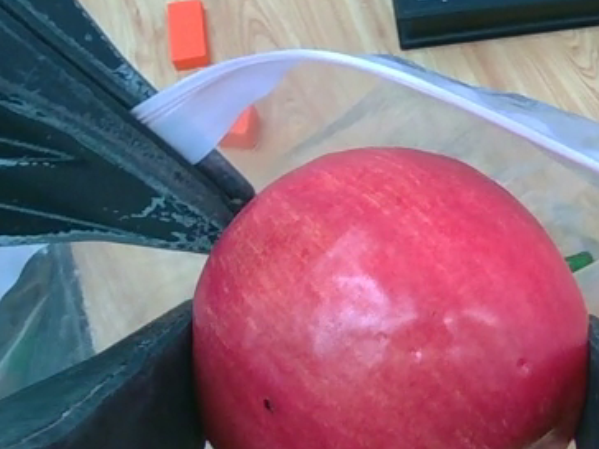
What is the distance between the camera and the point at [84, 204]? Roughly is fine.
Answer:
15 cm
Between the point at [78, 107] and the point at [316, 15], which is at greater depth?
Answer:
The point at [316, 15]
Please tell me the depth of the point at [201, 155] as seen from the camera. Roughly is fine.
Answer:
14 cm
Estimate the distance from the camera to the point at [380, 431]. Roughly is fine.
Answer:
11 cm
